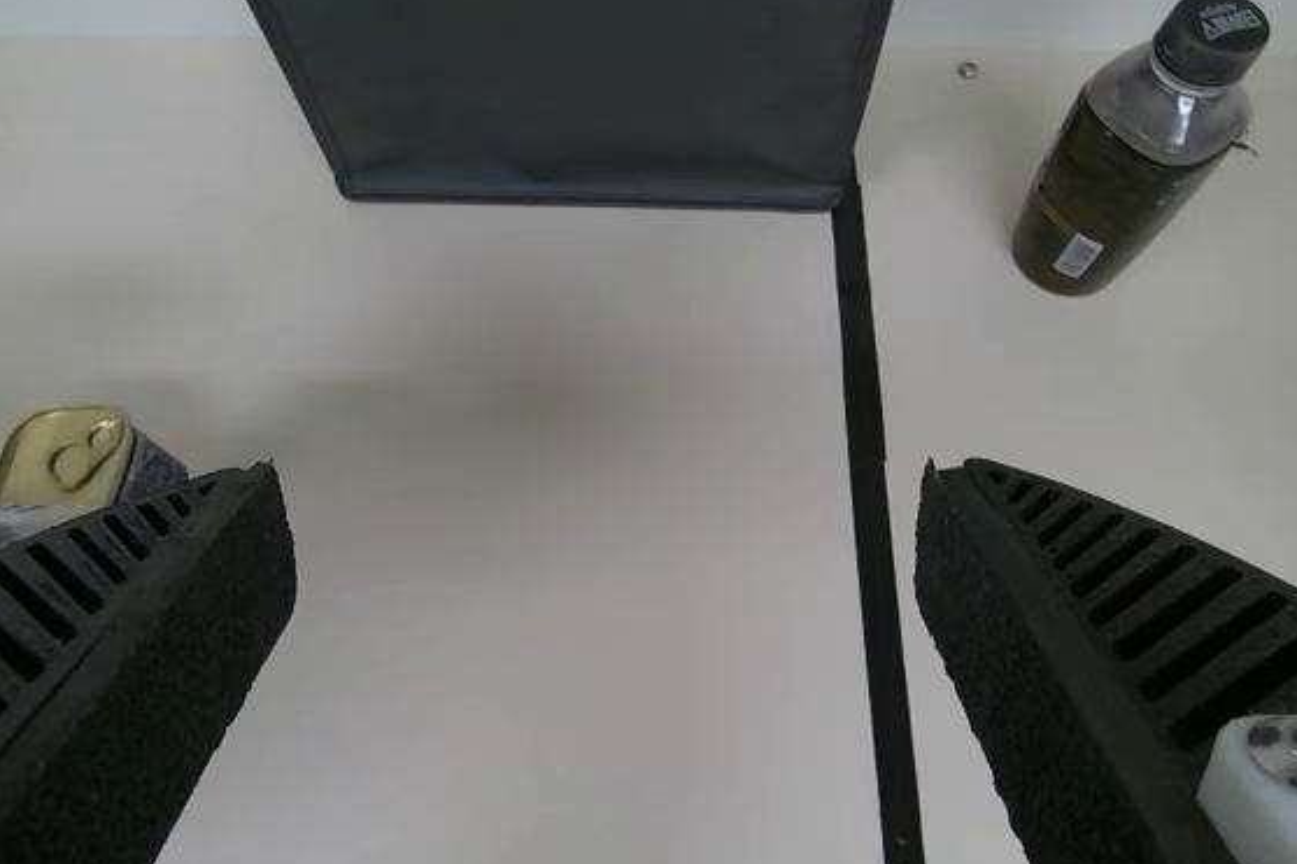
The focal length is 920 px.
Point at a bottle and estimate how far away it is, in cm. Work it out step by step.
Pixel: (1163, 115)
Edges: (1024, 270), (1256, 6)
Size in the image = sqrt((1256 - 1024)^2 + (270 - 6)^2) = 351 px
Real size: about 16.5 cm
Distance = focal length * real size / size in the image = 920 * 16.5 / 351 = 43.2 cm
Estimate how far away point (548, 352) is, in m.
0.50
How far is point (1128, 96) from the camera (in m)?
0.41
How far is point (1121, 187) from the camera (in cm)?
42.6
